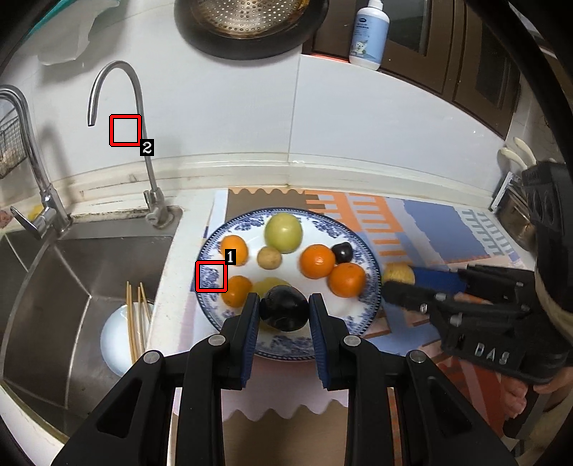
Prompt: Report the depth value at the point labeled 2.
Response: ~28.1 centimeters

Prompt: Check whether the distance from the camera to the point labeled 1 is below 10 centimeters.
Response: no

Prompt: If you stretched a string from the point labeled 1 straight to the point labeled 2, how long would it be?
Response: ~32.0 centimeters

